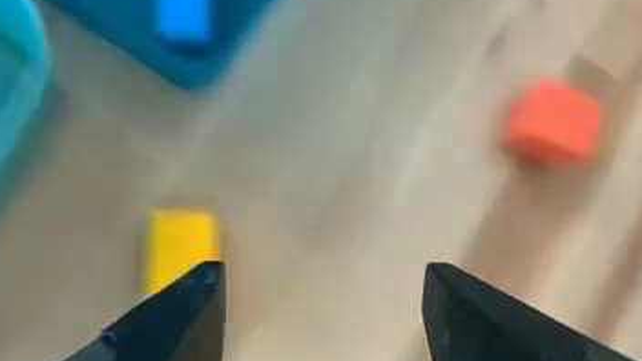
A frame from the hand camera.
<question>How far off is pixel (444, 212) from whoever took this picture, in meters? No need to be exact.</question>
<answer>About 0.29 m.</answer>
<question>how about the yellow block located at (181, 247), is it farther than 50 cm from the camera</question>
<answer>no</answer>
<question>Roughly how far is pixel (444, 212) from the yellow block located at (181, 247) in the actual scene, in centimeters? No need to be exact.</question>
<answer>Approximately 13 cm.</answer>
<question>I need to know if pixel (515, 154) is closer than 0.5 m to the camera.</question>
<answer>yes</answer>
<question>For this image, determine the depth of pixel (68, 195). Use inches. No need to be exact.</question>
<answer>Estimated at 10 in.</answer>
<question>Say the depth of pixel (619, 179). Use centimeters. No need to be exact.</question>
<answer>It's 31 cm away.</answer>
